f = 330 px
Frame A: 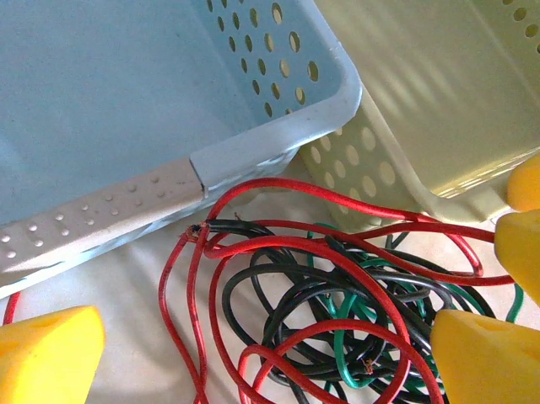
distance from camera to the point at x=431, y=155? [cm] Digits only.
21.2

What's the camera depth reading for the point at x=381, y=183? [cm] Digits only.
12.6

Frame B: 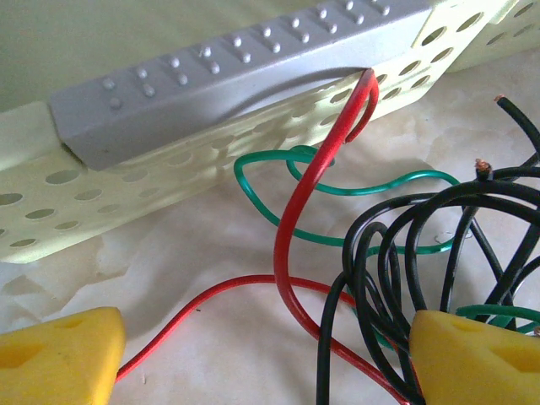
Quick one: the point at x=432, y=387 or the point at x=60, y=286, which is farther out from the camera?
point at x=60, y=286

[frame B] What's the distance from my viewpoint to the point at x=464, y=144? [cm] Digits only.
15.7

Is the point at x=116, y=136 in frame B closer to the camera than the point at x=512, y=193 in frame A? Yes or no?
Yes.

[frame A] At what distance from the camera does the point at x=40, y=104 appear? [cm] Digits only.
17.7

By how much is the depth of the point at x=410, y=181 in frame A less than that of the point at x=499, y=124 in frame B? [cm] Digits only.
5.2

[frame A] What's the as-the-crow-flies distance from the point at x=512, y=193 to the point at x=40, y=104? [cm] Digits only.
22.0

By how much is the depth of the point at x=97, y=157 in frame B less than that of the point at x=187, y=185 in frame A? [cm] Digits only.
2.8

